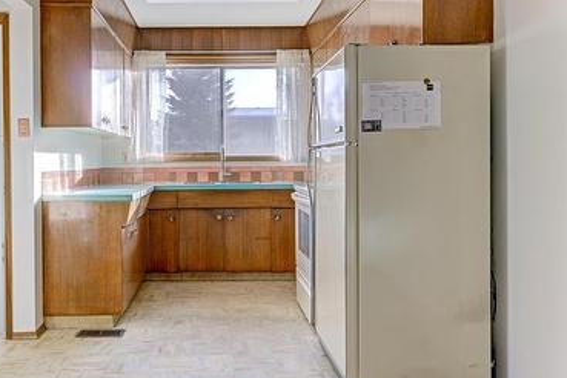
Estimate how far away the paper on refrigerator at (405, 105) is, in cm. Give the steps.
Endpoints: (360, 107), (441, 102)
Physical size: about 36.2 cm
Size in pixels = sqrt((441 - 360)^2 + (107 - 102)^2) = 81 px
Focal length: about 530 px
Depth = focal length * physical size / size in pixels = 530 * 36.2 / 81 = 236.9 cm
